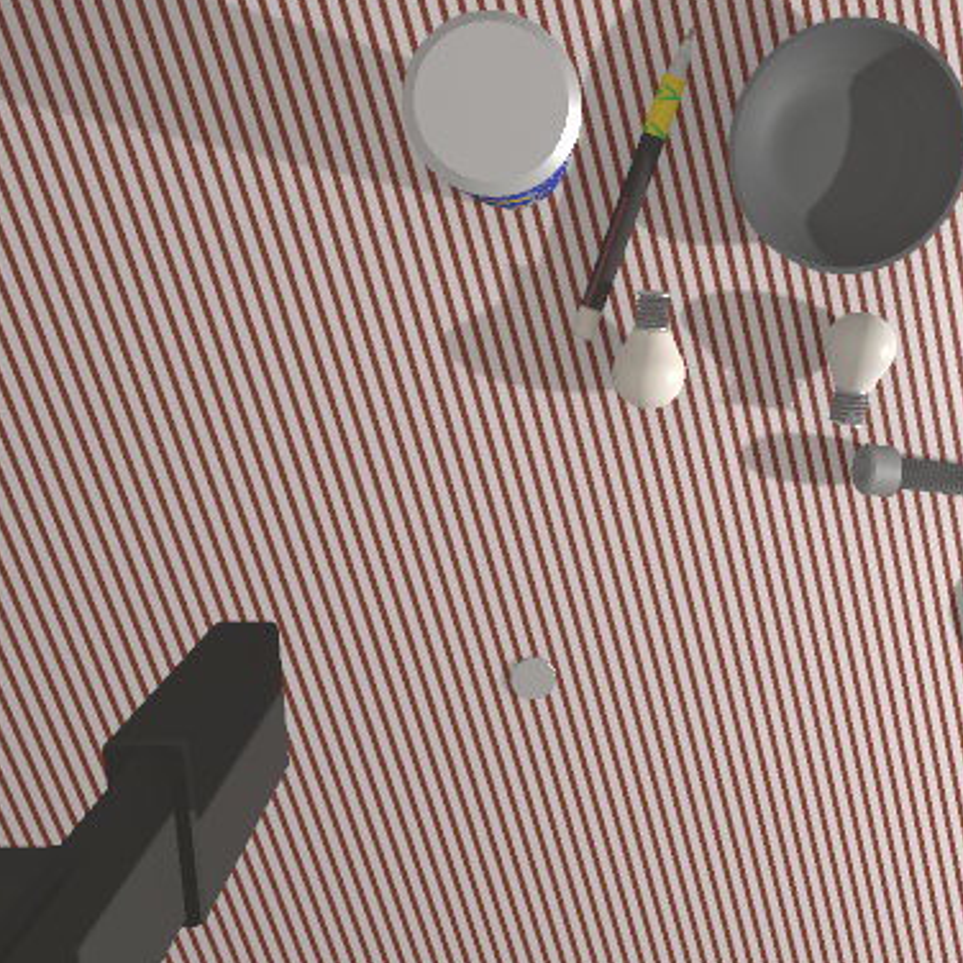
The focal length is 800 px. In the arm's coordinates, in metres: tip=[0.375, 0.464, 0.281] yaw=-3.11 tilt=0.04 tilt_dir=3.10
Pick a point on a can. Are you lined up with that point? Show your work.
Can: pixel (493, 108)
Spot straight below the gripper: (573, 380)
Error right in the picture ≈ -0.027 m
Error up in the picture ≈ 0.106 m
Picture right, in the arm's axes = (cos(yaw), sin(yaw)) = (cos(-3.11), sin(-3.11)) = (-1.000, -0.032)
Picture up, in the arm's axes = (-sin(yaw), cos(yaw)) = (0.032, -1.000)
Move = error right × picture right + error up × picture up = -0.027 × (-1.000, -0.032) + 0.106 × (0.032, -1.000) = (0.030, -0.105) m
New position = tip + move = (0.375, 0.464) + (0.030, -0.105) = (0.405, 0.359) m
Length of the move = √(0.030² + (-0.105)²) = 0.109 m
Lined up (within 0.02 m)? 0.109 ≥ 0.02, so no
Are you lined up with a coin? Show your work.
Coin: pixel (534, 677)
Spot straight below the gripper: (573, 380)
Error right in the picture ≈ -0.022 m
Error up in the picture ≈ -0.153 m
Picture right, in the arm's axes = (cos(yaw), sin(yaw)) = (cos(-3.11), sin(-3.11)) = (-1.000, -0.032)
Picture up, in the arm's axes = (-sin(yaw), cos(yaw)) = (0.032, -1.000)
Move = error right × picture right + error up × picture up = -0.022 × (-1.000, -0.032) + (-0.153) × (0.032, -1.000) = (0.017, 0.154) m
New position = tip + move = (0.375, 0.464) + (0.017, 0.154) = (0.392, 0.618) m
Length of the move = √(0.017² + 0.154²) = 0.155 m
Lined up (within 0.02 m)? 0.155 ≥ 0.02, so no
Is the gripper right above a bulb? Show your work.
Bulb: pixel (649, 357)
Spot straight below the gripper: (573, 380)
Error right in the picture ≈ 0.033 m
Error up in the picture ≈ 0.016 m
Picture right, in the arm's axes = (cos(yaw), sin(yaw)) = (cos(-3.11), sin(-3.11)) = (-1.000, -0.032)
Picture up, in the arm's axes = (-sin(yaw), cos(yaw)) = (0.032, -1.000)
Move = error right × picture right + error up × picture up = 0.033 × (-1.000, -0.032) + 0.016 × (0.032, -1.000) = (-0.032, -0.017) m
New position = tip + move = (0.375, 0.464) + (-0.032, -0.017) = (0.343, 0.447) m
Length of the move = √((-0.032)² + (-0.017)²) = 0.036 m
Lined up (within 0.02 m)? 0.036 ≥ 0.02, so no
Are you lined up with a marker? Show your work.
Marker: pixel (633, 193)
Spot straight below the gripper: (573, 380)
Error right in the picture ≈ 0.028 m
Error up in the picture ≈ 0.087 m
Picture right, in the arm's axes = (cos(yaw), sin(yaw)) = (cos(-3.11), sin(-3.11)) = (-1.000, -0.032)
Picture up, in the arm's axes = (-sin(yaw), cos(yaw)) = (0.032, -1.000)
Move = error right × picture right + error up × picture up = 0.028 × (-1.000, -0.032) + 0.087 × (0.032, -1.000) = (-0.025, -0.088) m
New position = tip + move = (0.375, 0.464) + (-0.025, -0.088) = (0.350, 0.376) m
Length of the move = √((-0.025)² + (-0.088)²) = 0.091 m
Lined up (within 0.02 m)? 0.091 ≥ 0.02, so no
